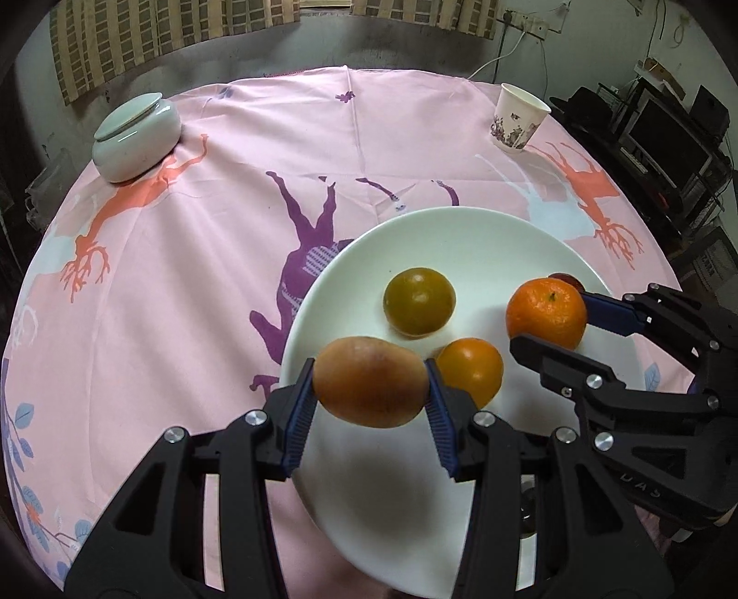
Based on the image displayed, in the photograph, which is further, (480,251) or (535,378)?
(480,251)

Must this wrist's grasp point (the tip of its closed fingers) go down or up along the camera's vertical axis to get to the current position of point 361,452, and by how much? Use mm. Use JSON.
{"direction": "down", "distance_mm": 50}

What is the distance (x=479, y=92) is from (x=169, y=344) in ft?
1.95

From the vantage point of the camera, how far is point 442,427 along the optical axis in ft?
0.27

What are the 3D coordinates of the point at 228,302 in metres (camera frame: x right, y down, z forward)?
(-0.093, 0.006, 0.172)

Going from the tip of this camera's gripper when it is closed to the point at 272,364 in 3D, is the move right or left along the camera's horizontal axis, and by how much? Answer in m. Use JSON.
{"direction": "left", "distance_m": 0.056}

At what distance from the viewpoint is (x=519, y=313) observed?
0.13m

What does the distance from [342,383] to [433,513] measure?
10.6 centimetres

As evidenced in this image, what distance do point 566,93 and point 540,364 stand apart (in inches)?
55.75

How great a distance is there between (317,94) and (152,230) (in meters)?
0.30

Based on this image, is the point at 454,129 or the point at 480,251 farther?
the point at 454,129

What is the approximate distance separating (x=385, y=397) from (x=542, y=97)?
4.579 ft

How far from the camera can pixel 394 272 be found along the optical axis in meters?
0.18

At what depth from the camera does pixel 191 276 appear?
183mm

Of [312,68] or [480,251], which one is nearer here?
[480,251]

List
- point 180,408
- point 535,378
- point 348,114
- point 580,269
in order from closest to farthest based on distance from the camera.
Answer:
1. point 180,408
2. point 535,378
3. point 580,269
4. point 348,114

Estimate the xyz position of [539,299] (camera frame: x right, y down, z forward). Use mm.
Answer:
(82, 3, 119)

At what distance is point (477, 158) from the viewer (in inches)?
11.49

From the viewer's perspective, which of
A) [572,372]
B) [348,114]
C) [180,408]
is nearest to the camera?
[572,372]

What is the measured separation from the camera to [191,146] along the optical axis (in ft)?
0.91

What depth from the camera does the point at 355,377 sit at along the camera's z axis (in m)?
0.09

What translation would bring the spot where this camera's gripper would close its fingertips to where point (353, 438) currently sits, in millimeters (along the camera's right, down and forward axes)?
(-8, 42, 4)

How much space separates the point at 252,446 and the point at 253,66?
1059 mm

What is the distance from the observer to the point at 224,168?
24.9 cm

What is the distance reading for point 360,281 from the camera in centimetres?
16.5

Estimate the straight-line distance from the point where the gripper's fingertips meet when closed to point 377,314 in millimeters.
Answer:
45

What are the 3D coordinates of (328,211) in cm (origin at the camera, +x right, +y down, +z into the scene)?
(-3.3, -6.5, 22.2)
